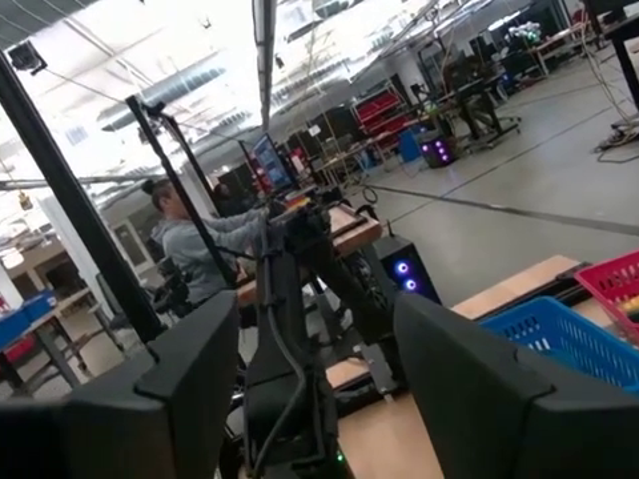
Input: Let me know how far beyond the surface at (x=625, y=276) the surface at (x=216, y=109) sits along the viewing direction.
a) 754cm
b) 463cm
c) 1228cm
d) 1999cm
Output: b) 463cm
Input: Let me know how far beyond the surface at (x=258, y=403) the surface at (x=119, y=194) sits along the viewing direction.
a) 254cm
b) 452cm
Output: b) 452cm
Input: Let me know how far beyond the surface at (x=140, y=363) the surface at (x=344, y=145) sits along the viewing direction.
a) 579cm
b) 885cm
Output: a) 579cm
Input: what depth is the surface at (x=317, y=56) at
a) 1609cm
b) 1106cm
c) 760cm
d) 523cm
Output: d) 523cm
